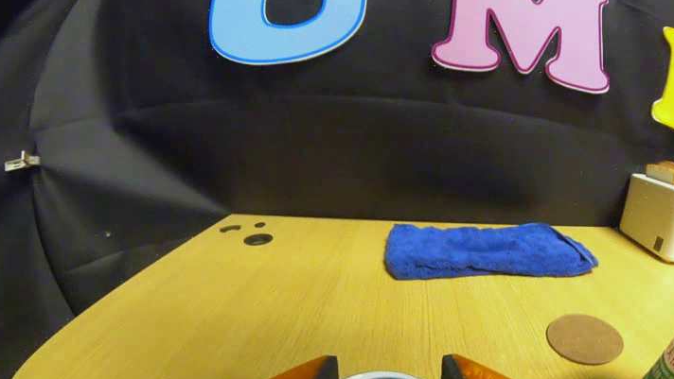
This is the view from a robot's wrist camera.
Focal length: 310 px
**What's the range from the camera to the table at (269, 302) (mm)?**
Roughly 345 mm.

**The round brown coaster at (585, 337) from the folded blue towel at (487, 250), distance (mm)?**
~227 mm

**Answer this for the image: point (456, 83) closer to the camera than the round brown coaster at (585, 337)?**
No

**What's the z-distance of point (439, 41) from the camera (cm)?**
42.4 cm, roughly.

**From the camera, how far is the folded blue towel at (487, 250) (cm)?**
The folded blue towel at (487, 250) sits about 41.5 cm away.

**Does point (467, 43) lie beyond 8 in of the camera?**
Yes

